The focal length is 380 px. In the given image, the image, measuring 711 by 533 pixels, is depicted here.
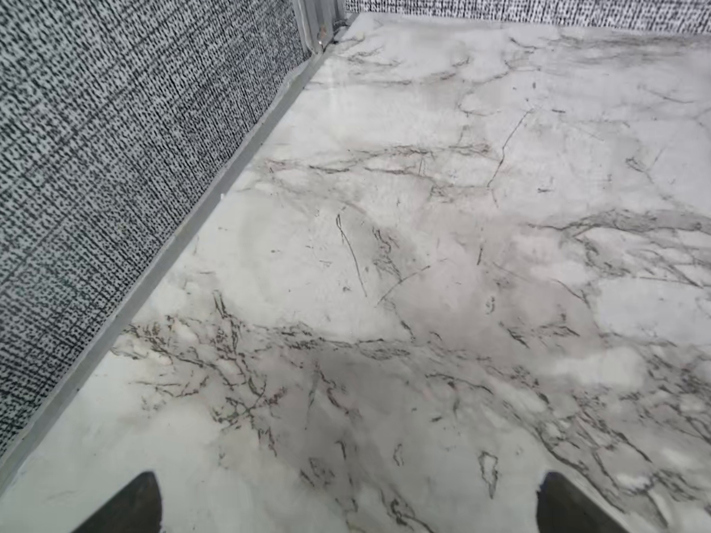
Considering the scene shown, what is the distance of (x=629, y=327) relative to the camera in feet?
0.61

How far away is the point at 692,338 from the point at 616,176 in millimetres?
101

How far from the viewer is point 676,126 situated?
25.3 cm

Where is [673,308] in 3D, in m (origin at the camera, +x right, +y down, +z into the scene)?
(0.155, 0.019, 0.189)

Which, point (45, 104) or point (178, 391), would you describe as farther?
point (45, 104)

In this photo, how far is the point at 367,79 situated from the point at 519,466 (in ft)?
0.94

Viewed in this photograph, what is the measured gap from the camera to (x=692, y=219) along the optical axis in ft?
0.71

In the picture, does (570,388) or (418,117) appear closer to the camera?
(570,388)

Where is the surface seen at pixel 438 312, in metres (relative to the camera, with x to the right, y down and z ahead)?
(0.044, 0.023, 0.203)

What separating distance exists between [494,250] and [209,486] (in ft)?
0.61

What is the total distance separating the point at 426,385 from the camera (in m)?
0.18

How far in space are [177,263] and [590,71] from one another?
0.33 meters

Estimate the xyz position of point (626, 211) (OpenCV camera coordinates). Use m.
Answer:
(0.154, -0.029, 0.223)

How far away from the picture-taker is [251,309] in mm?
218

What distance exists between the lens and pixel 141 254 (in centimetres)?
30.6

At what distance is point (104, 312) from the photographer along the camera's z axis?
28.7 cm

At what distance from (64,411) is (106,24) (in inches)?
8.80

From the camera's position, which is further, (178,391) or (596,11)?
(596,11)

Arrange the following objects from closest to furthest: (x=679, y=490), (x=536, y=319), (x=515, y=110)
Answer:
(x=679, y=490) < (x=536, y=319) < (x=515, y=110)

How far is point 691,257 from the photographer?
203 mm

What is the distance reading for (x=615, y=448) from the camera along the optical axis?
0.16 metres

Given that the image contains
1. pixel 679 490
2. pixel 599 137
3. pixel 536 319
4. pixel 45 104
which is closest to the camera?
pixel 679 490

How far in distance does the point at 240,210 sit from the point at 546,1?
32.9cm
